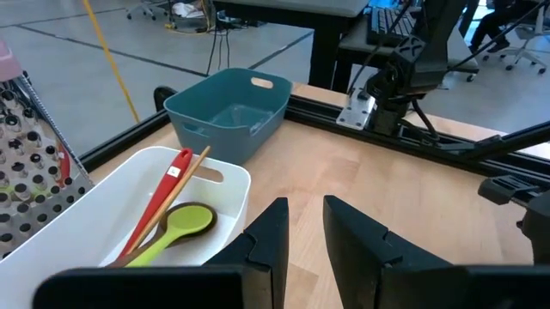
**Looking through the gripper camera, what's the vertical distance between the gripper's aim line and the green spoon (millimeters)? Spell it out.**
down by one hundred thirteen millimetres

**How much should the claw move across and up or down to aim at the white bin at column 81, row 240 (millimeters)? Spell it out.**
left by one hundred ninety-two millimetres, down by one hundred four millimetres

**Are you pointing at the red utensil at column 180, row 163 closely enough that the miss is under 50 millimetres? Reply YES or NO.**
NO

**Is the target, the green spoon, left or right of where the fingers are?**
left

